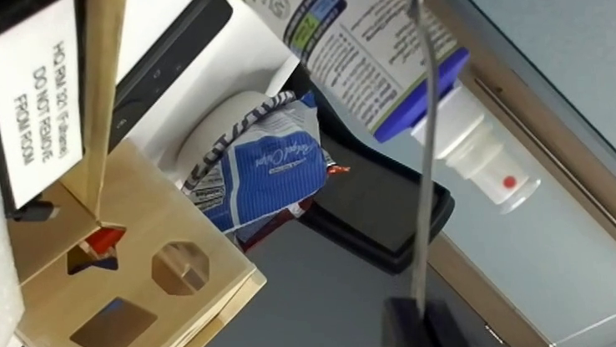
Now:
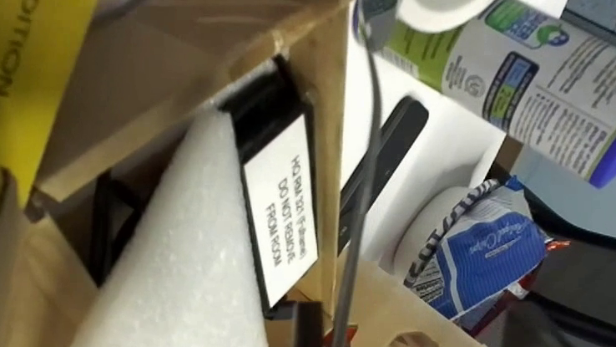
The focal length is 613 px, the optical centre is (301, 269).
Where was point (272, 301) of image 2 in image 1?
[20, 202]
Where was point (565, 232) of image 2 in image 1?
[349, 145]
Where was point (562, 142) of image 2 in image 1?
[355, 91]
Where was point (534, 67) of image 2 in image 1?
[342, 3]
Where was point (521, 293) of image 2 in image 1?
[298, 211]
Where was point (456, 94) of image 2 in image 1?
[259, 9]
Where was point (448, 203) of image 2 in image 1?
[241, 108]
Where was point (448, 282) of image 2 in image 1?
[229, 192]
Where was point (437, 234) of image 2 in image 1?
[226, 140]
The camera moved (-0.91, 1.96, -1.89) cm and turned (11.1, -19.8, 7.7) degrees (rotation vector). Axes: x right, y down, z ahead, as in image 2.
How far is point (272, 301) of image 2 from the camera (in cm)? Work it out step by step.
Same point in image 1: (20, 202)
Lens distortion: small
Corrected for the turn = (20, 202) rotated by (-11.1, 19.8, -7.7) degrees = (251, 344)
Parallax in y = 344 - 301 = 43 px
Pixels from centre = 344 - 269 = 75 px
Depth = (focal length * move down - pixels from centre * move ahead) / parallax = (613 * 1.96 - 75 * (-1.89)) / 43 = (1201.48 - (-141.75)) / 43 = 1343.23 / 43 = 31.2 cm
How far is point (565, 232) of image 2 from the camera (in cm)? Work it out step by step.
Same point in image 1: (349, 145)
Lens distortion: small
Corrected for the turn = (349, 145) rotated by (-11.1, 19.8, -7.7) degrees = (563, 240)
Parallax in y = 240 - 232 = 8 px, too small to triangulate
Estimated depth ~ 136.0 cm
